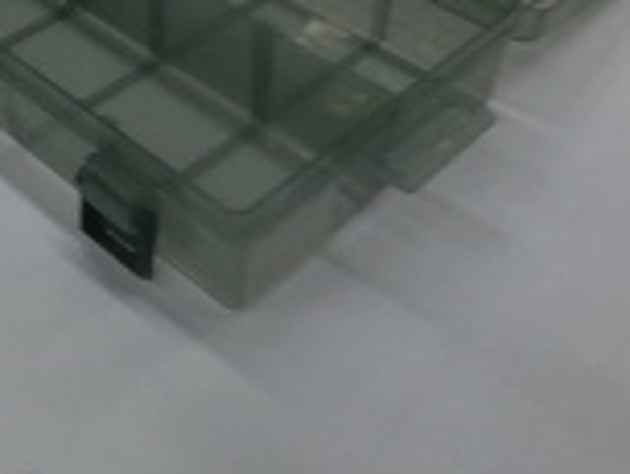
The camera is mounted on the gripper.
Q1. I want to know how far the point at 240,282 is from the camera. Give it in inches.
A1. 9.2 inches

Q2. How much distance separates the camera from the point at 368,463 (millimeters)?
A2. 219 millimeters

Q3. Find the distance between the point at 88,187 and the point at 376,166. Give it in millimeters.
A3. 78 millimeters

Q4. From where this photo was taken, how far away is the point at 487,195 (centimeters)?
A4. 28.1 centimeters

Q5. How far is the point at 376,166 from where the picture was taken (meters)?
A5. 0.248 meters

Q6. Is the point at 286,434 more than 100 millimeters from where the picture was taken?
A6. yes

